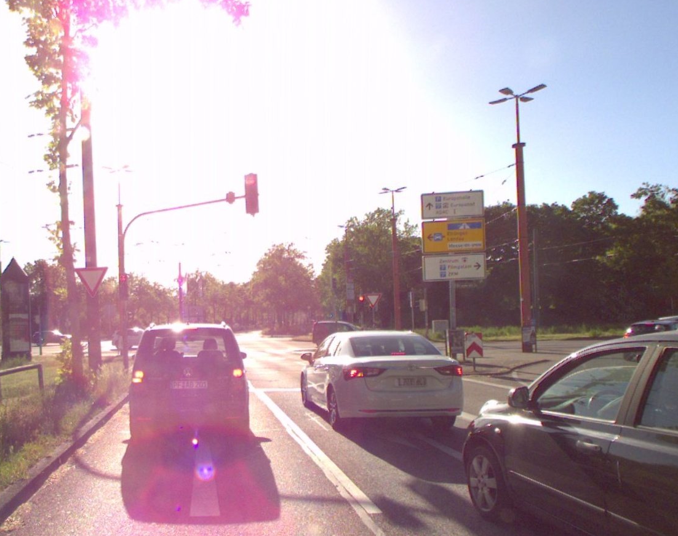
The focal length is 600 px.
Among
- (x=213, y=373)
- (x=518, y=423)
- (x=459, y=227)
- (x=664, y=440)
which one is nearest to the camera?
(x=664, y=440)

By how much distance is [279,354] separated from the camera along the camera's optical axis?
117 feet

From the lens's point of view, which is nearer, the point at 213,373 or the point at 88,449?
the point at 88,449

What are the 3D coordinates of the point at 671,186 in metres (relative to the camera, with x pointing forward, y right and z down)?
(74.56, 32.71, -7.82)

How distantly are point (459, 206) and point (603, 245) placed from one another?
5051 cm

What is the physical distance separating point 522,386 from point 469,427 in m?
0.75

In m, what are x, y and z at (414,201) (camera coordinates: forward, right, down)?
(24.15, 2.49, -2.38)

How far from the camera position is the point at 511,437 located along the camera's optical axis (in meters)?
4.76

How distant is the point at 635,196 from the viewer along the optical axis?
75.5m

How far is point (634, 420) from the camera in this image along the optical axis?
393 centimetres

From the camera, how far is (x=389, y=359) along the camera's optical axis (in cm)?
857

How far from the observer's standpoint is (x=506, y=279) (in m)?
71.1

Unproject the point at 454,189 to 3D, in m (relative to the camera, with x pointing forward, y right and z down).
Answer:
(24.62, 3.91, -2.79)

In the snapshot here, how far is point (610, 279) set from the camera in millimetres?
67737

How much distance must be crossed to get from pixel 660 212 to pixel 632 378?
2971 inches

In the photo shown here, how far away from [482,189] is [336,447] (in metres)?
18.1

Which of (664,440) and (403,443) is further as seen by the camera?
(403,443)

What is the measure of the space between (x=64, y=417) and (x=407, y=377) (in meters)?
4.93

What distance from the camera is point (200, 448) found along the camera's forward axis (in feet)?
24.0

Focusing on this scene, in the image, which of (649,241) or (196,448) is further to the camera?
(649,241)

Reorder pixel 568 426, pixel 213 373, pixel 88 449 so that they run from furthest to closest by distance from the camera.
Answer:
1. pixel 213 373
2. pixel 88 449
3. pixel 568 426

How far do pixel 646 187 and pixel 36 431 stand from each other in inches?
3047

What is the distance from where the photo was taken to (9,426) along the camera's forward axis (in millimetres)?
6647
